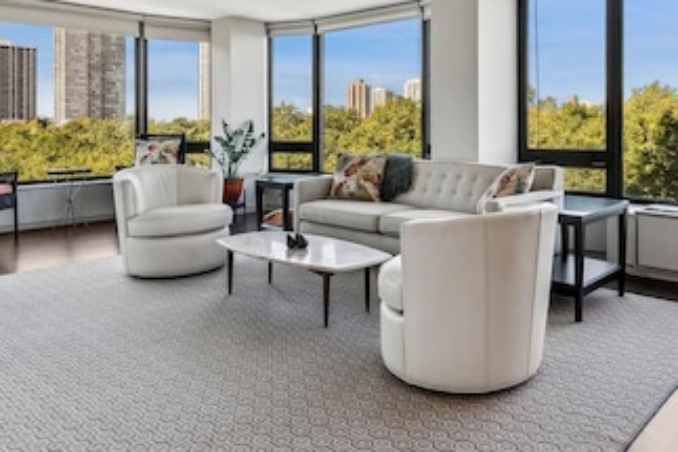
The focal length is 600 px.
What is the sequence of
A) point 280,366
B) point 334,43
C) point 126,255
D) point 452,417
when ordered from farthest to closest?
point 334,43 → point 126,255 → point 280,366 → point 452,417

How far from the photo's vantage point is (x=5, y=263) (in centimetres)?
560

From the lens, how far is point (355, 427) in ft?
8.06

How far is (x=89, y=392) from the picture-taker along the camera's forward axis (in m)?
2.95

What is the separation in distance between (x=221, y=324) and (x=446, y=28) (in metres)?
3.07

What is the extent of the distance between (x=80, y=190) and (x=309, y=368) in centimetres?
546

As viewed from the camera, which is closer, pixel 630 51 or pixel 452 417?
pixel 452 417

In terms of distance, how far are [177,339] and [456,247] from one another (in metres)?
1.77

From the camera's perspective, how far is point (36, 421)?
2701mm

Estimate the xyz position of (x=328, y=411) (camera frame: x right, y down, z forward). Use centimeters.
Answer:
(-2, 74, 261)

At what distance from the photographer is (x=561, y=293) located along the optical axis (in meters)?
3.60

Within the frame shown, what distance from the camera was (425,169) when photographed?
5123 mm

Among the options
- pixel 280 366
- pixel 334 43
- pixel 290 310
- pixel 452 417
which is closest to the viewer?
pixel 452 417

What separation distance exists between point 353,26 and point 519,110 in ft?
8.39

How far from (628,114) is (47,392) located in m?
4.39

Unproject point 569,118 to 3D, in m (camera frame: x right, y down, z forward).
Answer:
(2.08, -0.96, 5.06)

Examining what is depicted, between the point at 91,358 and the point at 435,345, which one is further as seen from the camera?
the point at 91,358

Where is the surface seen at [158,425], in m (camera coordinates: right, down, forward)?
(-0.66, 0.75, 2.60)

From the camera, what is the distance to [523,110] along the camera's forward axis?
5.34 meters

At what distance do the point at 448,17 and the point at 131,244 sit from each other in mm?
3104

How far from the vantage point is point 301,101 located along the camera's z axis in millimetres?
7879

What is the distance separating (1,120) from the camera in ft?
23.3

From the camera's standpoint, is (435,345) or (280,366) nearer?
(435,345)
